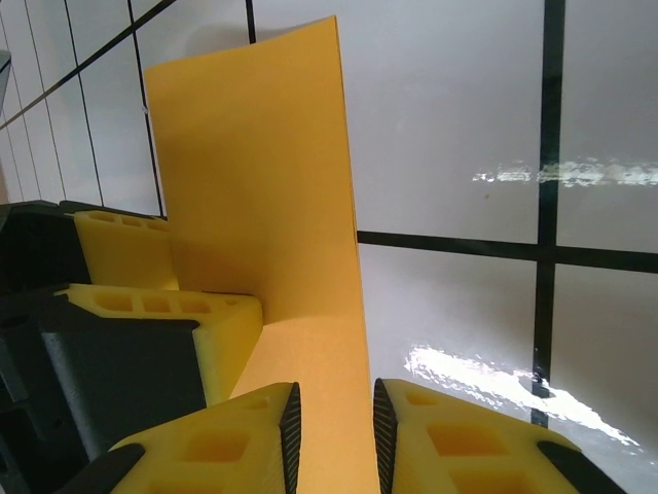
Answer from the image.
Can you tell me whether the surface at (x=226, y=130) or the surface at (x=416, y=216) is closer to the camera? Tell me briefly.
Answer: I'd say the surface at (x=416, y=216).
Estimate the distance that separates the surface at (x=79, y=460) and the surface at (x=416, y=216). Tell me briefly.
Answer: 0.121 m
The surface at (x=236, y=67): more than 0.24 m from the lens or not? Write 1 for yes and 0 for no.
Answer: 0
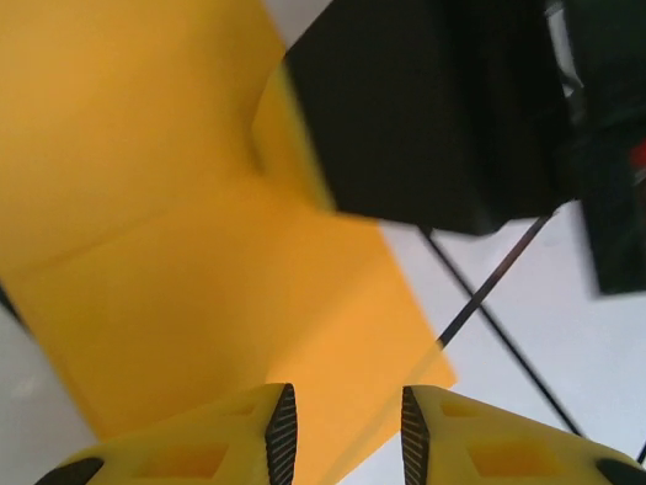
Can you tell me whether the surface at (x=644, y=318) or the surface at (x=356, y=144) is closer to the camera? Tell me briefly.
Answer: I'd say the surface at (x=356, y=144).
Estimate the distance that separates the surface at (x=481, y=437) and the surface at (x=593, y=91). Tell me briefly.
Answer: 0.049 m
The surface at (x=512, y=186): more than 0.044 m from the lens or not? Write 1 for yes and 0 for no.
Answer: 1
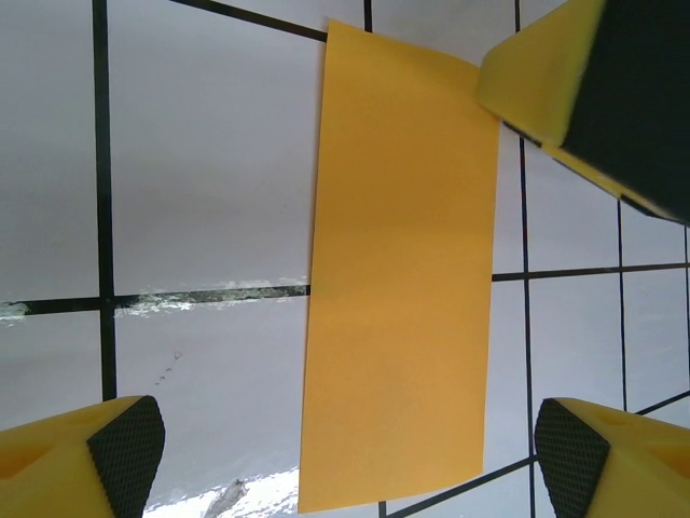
Can you tell me whether the surface at (x=254, y=363) or the surface at (x=513, y=330) is closer to the camera? Tell me briefly.
Answer: I'd say the surface at (x=254, y=363).
Estimate the distance that separates the surface at (x=152, y=119) and the surface at (x=464, y=326). Tell me briefly.
Answer: 0.158 m
The surface at (x=152, y=119): more than 0.06 m from the lens or not? Write 1 for yes and 0 for no.
Answer: 1
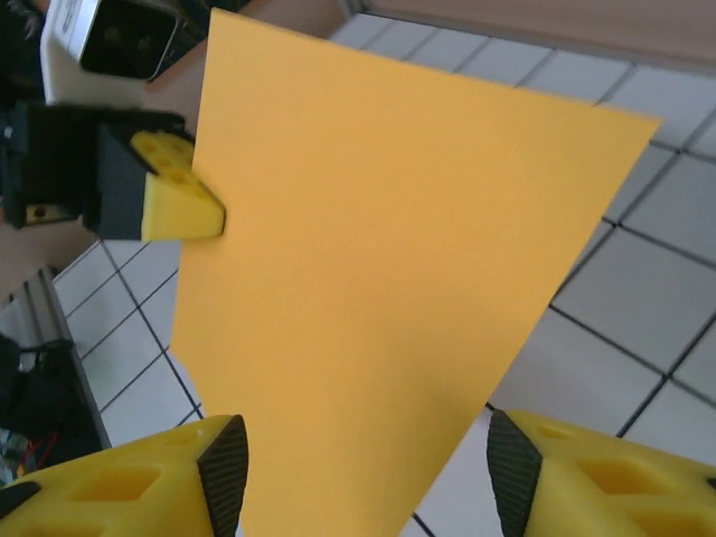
Can you tell me whether the surface at (x=554, y=520) or the surface at (x=668, y=401) is closer to the camera? Tell me briefly.
Answer: I'd say the surface at (x=554, y=520).
Estimate the distance that separates the surface at (x=387, y=111) and the surface at (x=554, y=520). Tell me briefly.
Answer: 0.117 m
The surface at (x=52, y=74): more than 0.09 m from the lens or not? Write 1 for yes and 0 for no.
Answer: 1
